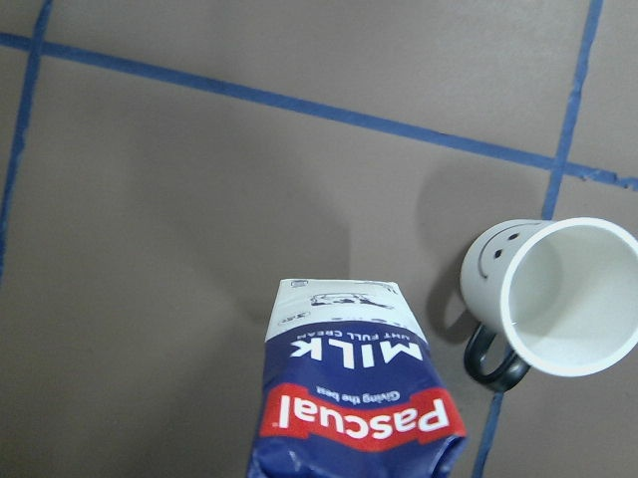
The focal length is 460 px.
### What's the camera's distance to the spot at pixel (380, 52)? Answer in a sentence.
It's roughly 0.343 metres from the lens.

### Is the separation between the spot at pixel (435, 63) and the camera under 0.2 metres? True or false?
False.

### Let me know the depth of the spot at pixel (232, 447). Tell me briefly.
Roughly 0.359 metres.

